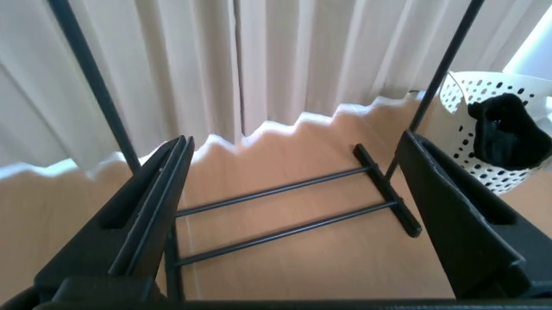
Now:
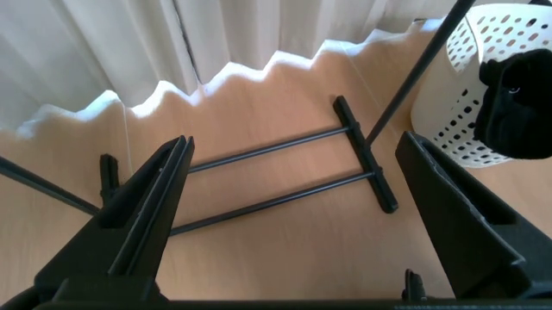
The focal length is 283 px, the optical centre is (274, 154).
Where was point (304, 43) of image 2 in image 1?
[326, 104]
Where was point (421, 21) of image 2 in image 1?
[414, 92]
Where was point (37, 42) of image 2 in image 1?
[133, 96]
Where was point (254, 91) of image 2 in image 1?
[286, 143]
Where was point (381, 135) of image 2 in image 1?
[398, 171]
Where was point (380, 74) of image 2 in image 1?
[388, 129]
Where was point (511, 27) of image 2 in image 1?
[486, 89]
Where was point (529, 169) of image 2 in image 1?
[529, 200]
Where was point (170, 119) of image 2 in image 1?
[217, 162]
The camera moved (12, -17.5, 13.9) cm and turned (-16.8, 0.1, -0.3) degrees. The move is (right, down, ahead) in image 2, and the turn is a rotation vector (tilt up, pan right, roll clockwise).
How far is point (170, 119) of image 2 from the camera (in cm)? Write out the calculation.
In image 1: (217, 162)
Lens distortion: small
Corrected for the turn = (217, 162) rotated by (16.8, -0.1, 0.3) degrees = (215, 77)
Shift in x = 215 - 170 = 45 px
Pixels from centre = 215 - 274 = -59 px
Depth = (focal length × move right - pixels from centre × move ahead) / shift = (283 × 12 - (-59) × 13.9) / 45 = (3396 - (-820.1)) / 45 = 4216.1 / 45 = 93.7 cm
